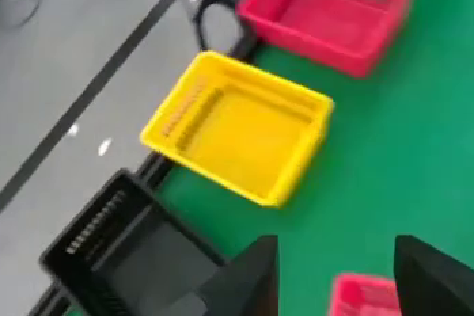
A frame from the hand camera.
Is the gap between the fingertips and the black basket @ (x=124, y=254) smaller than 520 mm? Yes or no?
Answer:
Yes
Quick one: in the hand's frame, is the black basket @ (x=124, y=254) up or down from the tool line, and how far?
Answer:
Down by 160 mm
